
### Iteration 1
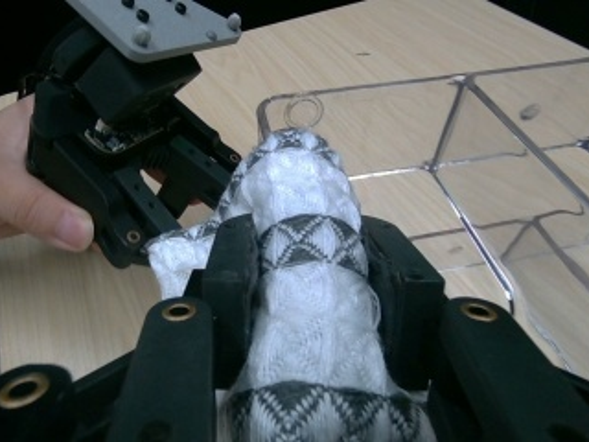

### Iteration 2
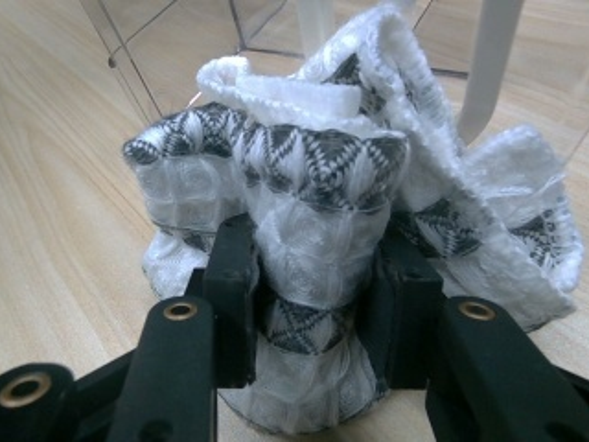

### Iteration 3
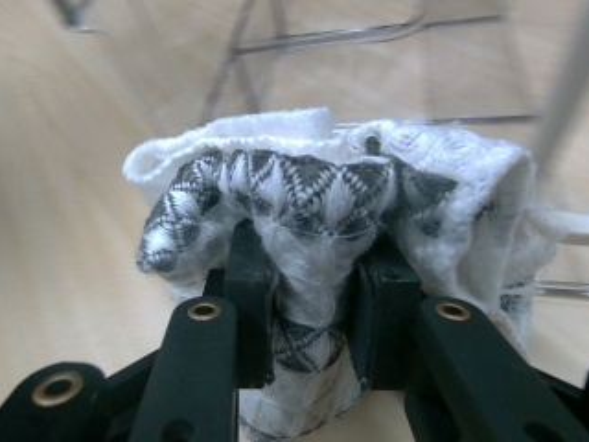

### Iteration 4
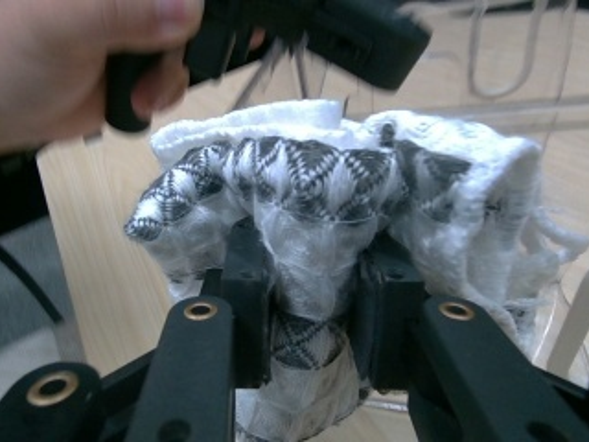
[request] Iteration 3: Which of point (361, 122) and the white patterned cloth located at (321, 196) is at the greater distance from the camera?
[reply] point (361, 122)
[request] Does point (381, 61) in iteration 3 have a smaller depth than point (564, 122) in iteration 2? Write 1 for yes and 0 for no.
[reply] 0
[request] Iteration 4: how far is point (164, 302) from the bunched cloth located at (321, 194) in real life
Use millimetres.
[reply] 202
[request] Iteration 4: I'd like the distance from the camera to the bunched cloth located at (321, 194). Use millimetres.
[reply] 73
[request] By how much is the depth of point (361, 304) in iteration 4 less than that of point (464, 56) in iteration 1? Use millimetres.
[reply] 358
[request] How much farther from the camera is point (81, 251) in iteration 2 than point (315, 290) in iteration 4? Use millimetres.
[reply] 66
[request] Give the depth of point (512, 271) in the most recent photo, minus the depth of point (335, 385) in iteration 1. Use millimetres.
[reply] 25
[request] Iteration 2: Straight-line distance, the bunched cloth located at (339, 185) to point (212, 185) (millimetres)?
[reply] 33
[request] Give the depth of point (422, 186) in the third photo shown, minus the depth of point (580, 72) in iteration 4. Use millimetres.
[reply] -311
